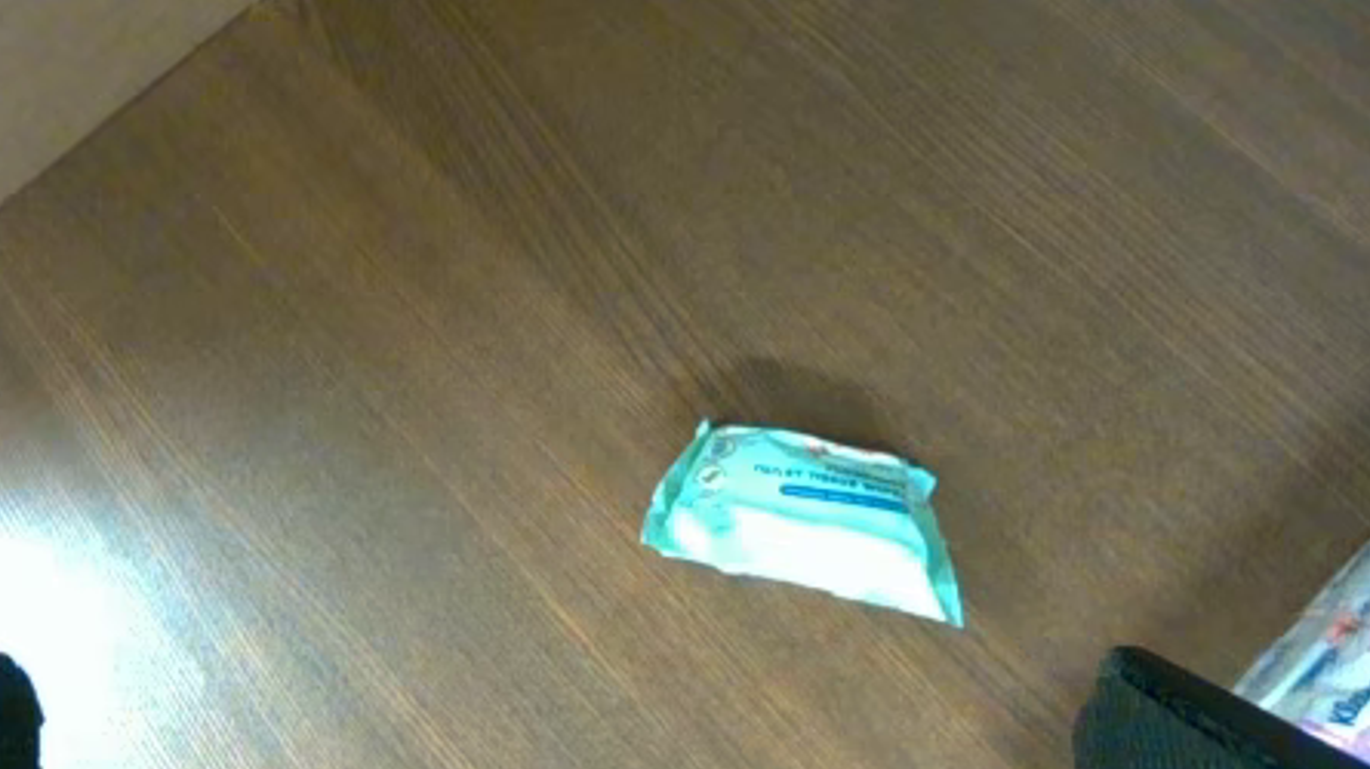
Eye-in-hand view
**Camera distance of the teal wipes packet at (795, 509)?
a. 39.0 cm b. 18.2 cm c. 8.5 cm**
a.

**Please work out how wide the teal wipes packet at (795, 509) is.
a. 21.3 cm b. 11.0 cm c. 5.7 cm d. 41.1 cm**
c.

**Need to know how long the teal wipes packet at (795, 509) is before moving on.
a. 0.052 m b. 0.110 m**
b.

